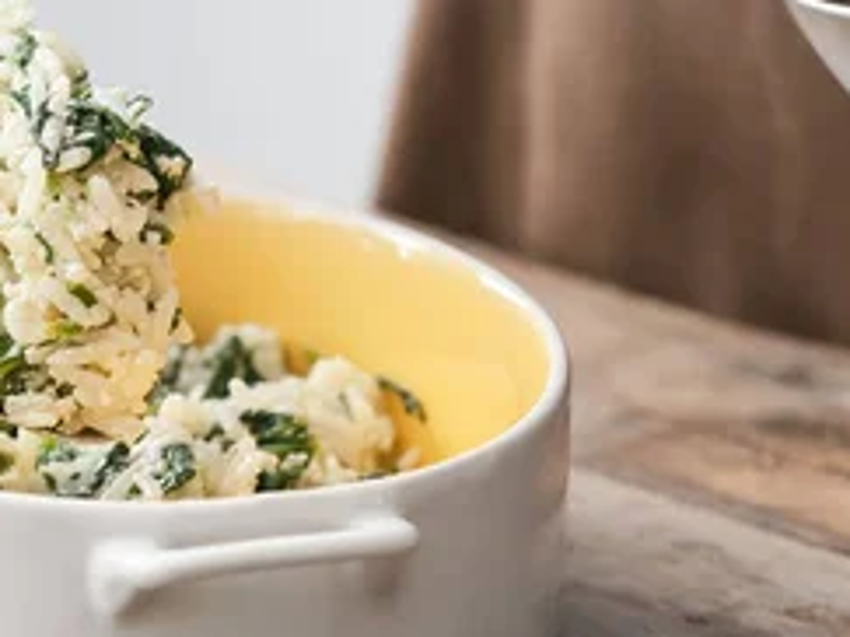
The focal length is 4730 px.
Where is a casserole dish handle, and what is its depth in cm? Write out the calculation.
Position in the image: (243, 558)
Edge pixels: (89, 579), (418, 537)
Apparent size = √((418 - 89)² + (579 - 537)²) = 332 px
True size ≈ 5.7 cm
Distance = focal length · true size / apparent size = 4730 · 5.7 / 332 = 81.2 cm
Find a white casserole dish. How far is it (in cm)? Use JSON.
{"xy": [134, 579], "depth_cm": 80.9}
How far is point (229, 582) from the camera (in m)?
0.818
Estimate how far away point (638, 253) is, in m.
1.179
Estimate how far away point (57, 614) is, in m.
0.820
